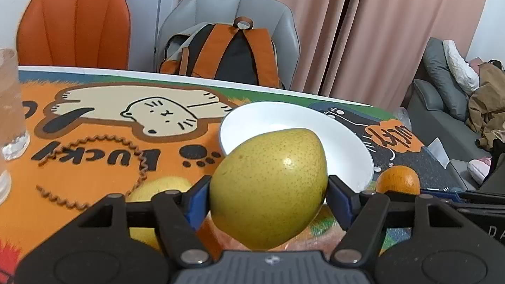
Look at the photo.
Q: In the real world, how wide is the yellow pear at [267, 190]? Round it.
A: Maybe 6 cm.
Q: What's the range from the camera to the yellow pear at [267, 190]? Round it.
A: I'd estimate 11 cm.
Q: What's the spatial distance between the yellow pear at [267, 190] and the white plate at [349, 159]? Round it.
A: roughly 27 cm
